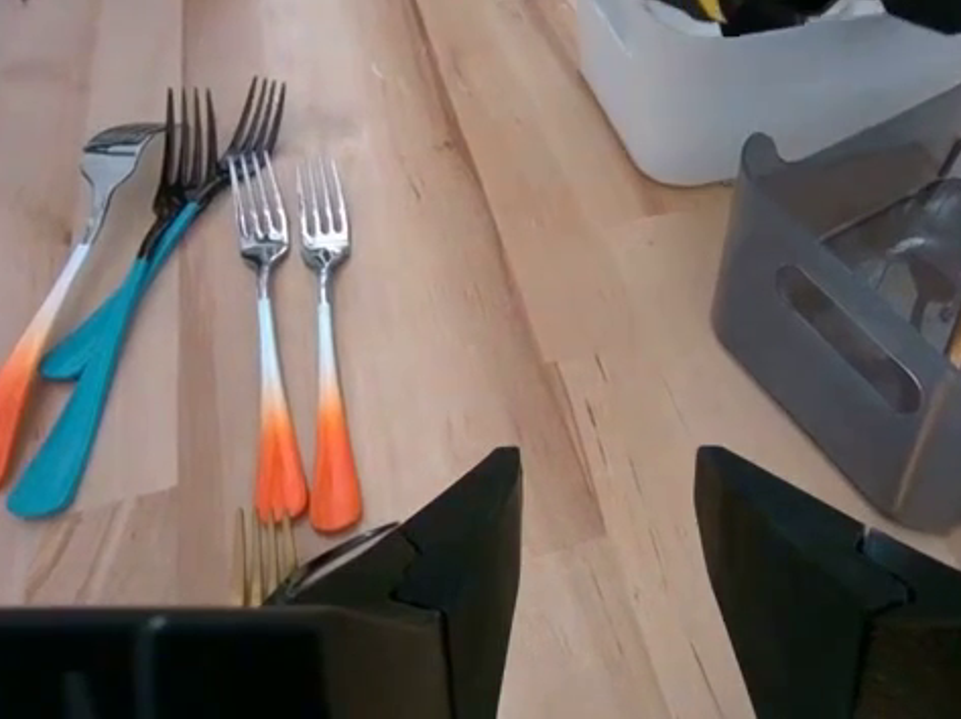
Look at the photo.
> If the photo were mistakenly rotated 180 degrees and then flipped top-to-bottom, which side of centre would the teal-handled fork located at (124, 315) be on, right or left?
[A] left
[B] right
B
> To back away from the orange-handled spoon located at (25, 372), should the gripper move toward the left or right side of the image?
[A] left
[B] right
B
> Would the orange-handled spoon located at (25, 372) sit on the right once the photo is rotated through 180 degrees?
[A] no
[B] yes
B
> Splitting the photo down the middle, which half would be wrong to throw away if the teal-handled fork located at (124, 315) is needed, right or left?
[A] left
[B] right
A
